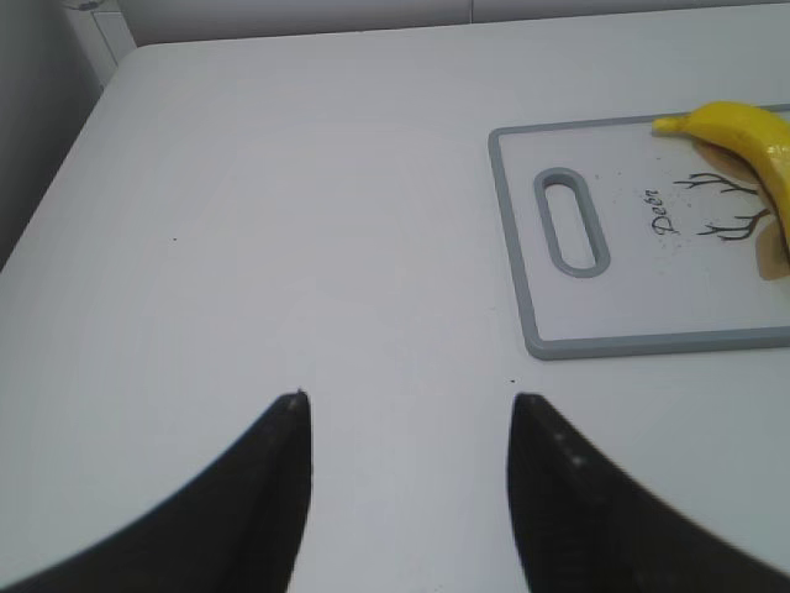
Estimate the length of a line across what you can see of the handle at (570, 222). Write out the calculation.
Physical size ≈ 4.1 cm
Opposite edges: (545, 231), (596, 214)
Size in the image = √((596 − 545)² + (231 − 214)²) = 54 px
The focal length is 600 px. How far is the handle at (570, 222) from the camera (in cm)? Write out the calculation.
Depth = focal length × physical size ÷ size in the image = 600 × 4.1 ÷ 54 = 45.6 cm
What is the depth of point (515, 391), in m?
0.370
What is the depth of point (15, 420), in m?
0.388
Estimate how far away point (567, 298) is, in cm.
40.5
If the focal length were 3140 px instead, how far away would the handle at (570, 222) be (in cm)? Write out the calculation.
Depth = focal length × physical size ÷ size in the image = 3140 × 4.1 ÷ 54 = 238.4 cm
